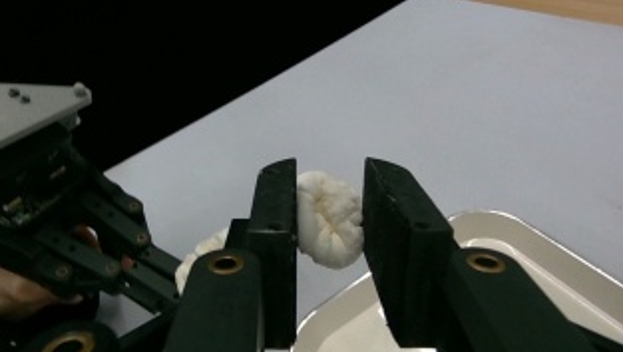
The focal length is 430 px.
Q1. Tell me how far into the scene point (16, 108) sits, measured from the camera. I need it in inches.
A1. 7.4 in

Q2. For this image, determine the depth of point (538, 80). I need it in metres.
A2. 0.357 m

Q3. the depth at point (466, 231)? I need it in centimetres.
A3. 26.2 cm

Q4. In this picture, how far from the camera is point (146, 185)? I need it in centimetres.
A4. 43.6 cm

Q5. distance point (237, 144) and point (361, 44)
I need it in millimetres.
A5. 196 mm

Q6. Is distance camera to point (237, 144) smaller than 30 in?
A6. yep

